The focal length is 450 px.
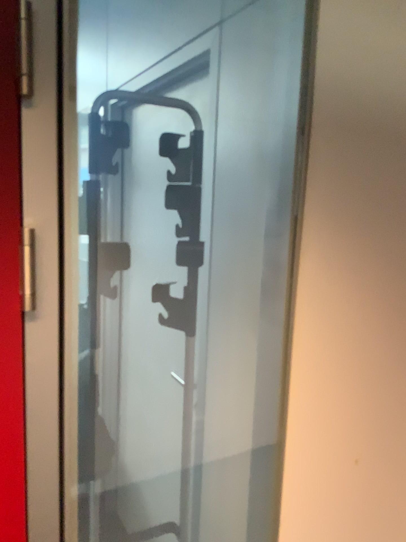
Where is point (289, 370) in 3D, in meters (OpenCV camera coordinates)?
(0.19, 0.22, 0.95)

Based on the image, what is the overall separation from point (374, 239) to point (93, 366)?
683 mm

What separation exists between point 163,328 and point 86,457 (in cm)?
88

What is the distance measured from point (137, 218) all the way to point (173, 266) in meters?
0.27

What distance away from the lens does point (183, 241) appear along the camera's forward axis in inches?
56.0

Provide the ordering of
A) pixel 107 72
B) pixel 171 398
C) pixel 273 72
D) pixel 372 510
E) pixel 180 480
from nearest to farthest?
pixel 273 72
pixel 372 510
pixel 180 480
pixel 171 398
pixel 107 72

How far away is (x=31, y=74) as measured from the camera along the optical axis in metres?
0.62

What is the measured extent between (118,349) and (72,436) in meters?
1.21

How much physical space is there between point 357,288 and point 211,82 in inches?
28.6

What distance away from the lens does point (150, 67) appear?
1698 mm

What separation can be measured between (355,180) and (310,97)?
0.21 metres

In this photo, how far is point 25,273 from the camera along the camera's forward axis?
66cm

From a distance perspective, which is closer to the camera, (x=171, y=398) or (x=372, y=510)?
(x=372, y=510)

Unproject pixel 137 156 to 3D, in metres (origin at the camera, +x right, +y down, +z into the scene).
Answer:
(-0.26, -0.43, 1.77)

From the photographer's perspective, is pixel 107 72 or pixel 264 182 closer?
pixel 264 182

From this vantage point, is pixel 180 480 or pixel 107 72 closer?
pixel 180 480

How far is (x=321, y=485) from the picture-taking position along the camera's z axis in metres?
1.05

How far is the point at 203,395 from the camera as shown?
1.42 metres

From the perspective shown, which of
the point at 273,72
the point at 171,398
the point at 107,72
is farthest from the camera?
the point at 107,72

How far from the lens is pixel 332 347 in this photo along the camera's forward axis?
1.01 m

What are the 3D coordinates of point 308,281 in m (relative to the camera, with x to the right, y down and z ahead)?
(0.23, 0.03, 0.94)

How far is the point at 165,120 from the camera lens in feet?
5.63

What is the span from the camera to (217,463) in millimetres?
1263
